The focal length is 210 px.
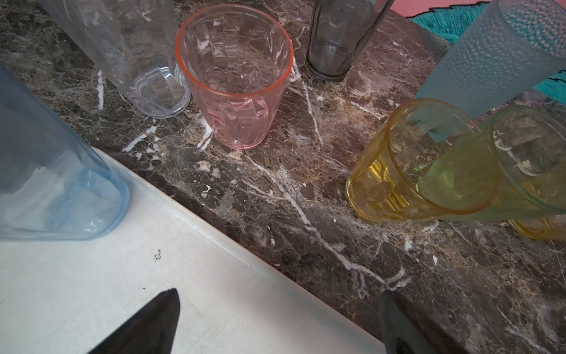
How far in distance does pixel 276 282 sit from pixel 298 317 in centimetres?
3.2

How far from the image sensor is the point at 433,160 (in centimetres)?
19.2

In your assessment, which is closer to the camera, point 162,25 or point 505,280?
point 162,25

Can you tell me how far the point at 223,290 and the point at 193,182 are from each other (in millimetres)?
99

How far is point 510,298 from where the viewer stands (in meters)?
0.214

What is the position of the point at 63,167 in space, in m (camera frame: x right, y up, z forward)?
(-0.124, 0.005, 0.113)

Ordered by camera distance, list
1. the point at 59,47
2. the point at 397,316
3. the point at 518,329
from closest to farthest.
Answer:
the point at 397,316 < the point at 518,329 < the point at 59,47

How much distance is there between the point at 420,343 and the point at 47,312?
243mm

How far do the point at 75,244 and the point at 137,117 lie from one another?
0.126 m

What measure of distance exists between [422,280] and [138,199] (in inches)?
11.13

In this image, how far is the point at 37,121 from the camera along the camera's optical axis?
0.321 feet

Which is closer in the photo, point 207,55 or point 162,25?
point 162,25

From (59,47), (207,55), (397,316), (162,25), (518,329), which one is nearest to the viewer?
(397,316)

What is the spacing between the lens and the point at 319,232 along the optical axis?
0.679ft

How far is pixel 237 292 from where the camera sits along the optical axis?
0.572ft

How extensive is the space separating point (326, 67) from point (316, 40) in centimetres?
3.0

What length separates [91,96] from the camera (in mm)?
220

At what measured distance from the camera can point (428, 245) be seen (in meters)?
0.220

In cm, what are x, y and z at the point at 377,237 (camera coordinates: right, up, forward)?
(9.7, -5.9, 21.4)

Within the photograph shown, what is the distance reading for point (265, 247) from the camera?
7.63 inches

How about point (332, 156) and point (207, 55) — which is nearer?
point (207, 55)

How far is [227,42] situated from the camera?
18.3 cm

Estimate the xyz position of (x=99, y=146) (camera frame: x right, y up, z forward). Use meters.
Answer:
(-0.184, 0.028, 0.203)
